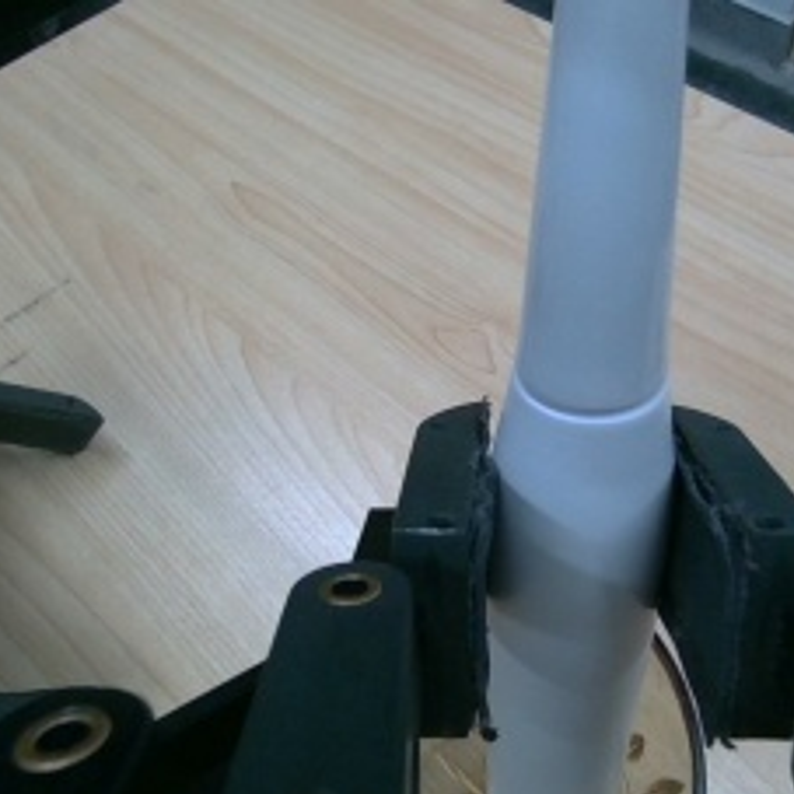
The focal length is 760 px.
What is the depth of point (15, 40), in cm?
132.2
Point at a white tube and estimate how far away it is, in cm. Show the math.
Pixel: (582, 452)
Edge pixels: (506, 417), (670, 422)
Apparent span = sqrt((670 - 506)^2 + (422 - 417)^2) = 164 px
Physical span: about 1.9 cm
Depth = focal length * physical span / apparent span = 760 * 1.9 / 164 = 8.8 cm
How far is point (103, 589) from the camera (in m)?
0.24
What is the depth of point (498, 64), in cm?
37.6
